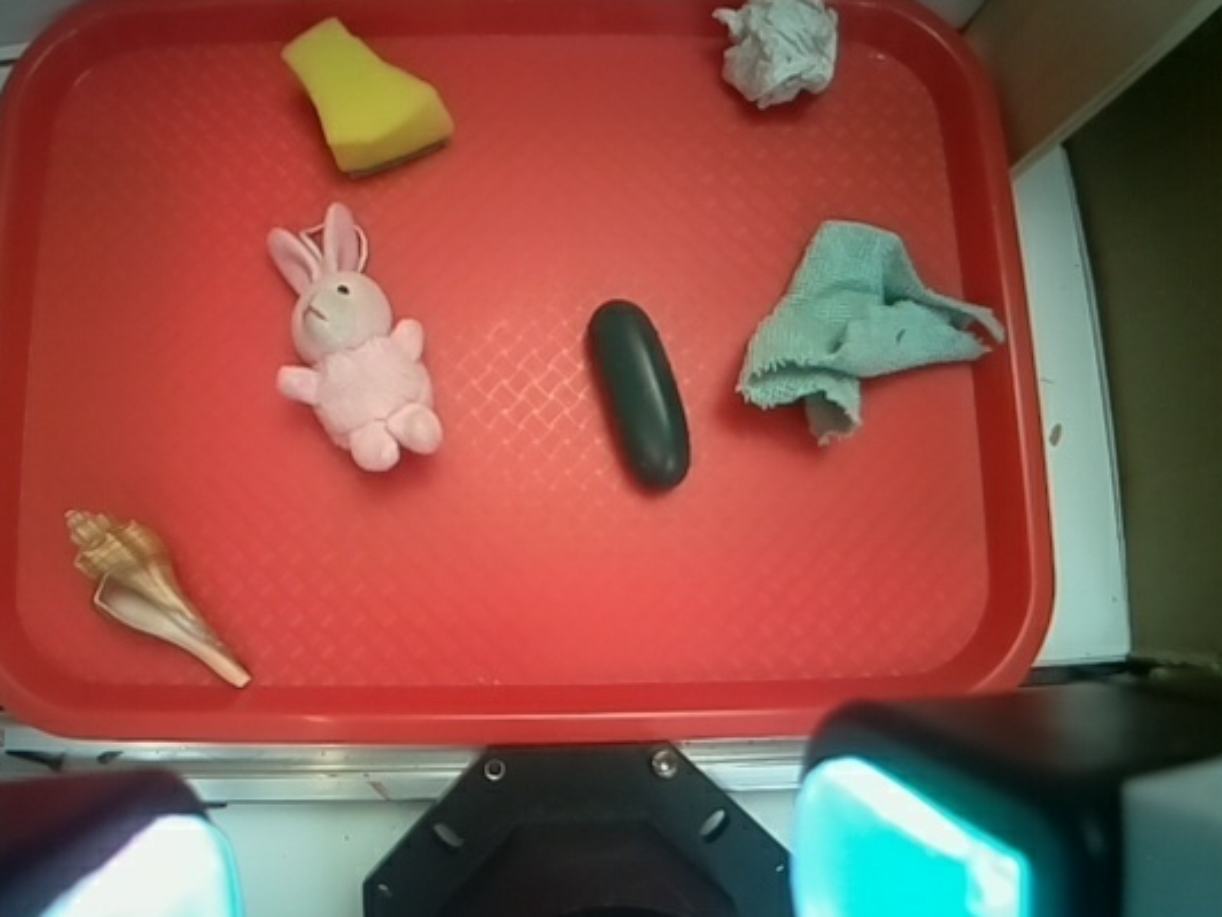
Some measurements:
| the green sponge tip-to-tip length (cm) | 5.8 |
| est. length of the dark green pebble (cm) | 7.0 |
| the dark green pebble grasp width (cm) | 2.4 |
| the pink plush rabbit distance to camera (cm) | 25.2 |
| the green sponge breadth (cm) | 3.6 |
| the green sponge seen at x=364, y=99 → the pink plush rabbit seen at x=354, y=343 length (cm) | 9.6 |
